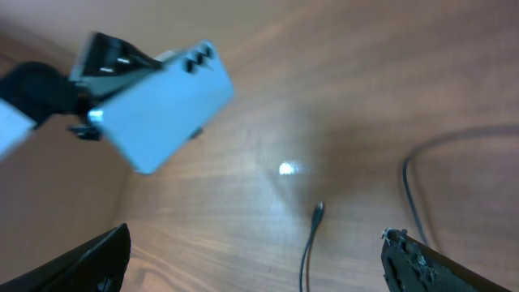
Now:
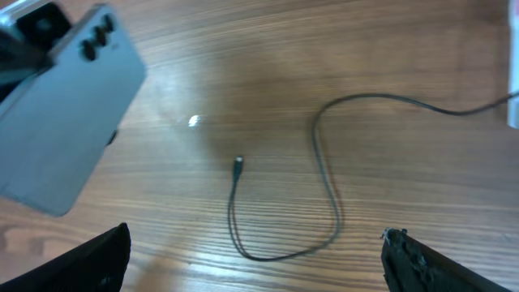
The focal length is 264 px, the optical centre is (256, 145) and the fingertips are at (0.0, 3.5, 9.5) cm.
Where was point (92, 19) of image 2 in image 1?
[195, 46]
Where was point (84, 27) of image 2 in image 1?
[189, 50]
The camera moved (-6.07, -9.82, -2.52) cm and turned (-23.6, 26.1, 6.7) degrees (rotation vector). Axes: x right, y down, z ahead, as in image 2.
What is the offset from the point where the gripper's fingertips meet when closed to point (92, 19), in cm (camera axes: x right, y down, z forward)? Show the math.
Same point in image 1: (195, 46)
Lens distortion: small
With the camera's turn undone = (195, 46) rotated by (23.6, -26.1, -6.7) degrees = (-51, -158)
Shift in y = -158 - 19 = -177 px
Pixels from centre = -158 - 145 = -303 px
Depth = (focal length * move down - pixels from centre * move ahead) / shift = (264 * (-9.82) - (-303) * (-2.52)) / (-177) = (-2592.48 - 763.56) / (-177) = -3356.04 / (-177) = 19.0 cm
Right of the camera: about -12.0 cm
Down from the camera: about -9.1 cm
Offset = (right, down, depth) - fingertips = (-12.0, -9.1, 19.0) - (0.0, 3.5, 9.5) = (-12.0, -12.6, 9.5) cm
Between the fingers? no
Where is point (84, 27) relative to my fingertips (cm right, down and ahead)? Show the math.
Same point in image 1: (189, 50)
Lens distortion: small
With the camera's turn undone = (189, 50) rotated by (23.6, -26.1, -6.7) degrees = (-62, -151)
Shift in y = -151 - 27 = -178 px
Pixels from centre = -151 - 145 = -296 px
Depth = (focal length * move down - pixels from centre * move ahead) / shift = (264 * (-9.82) - (-296) * (-2.52)) / (-178) = (-2592.48 - 745.92) / (-178) = -3338.4 / (-178) = 18.8 cm
Right of the camera: about -12.4 cm
Down from the camera: about -8.5 cm
Offset = (right, down, depth) - fingertips = (-12.4, -8.5, 18.8) - (0.0, 3.5, 9.5) = (-12.4, -12.0, 9.3) cm
Between the fingers? no
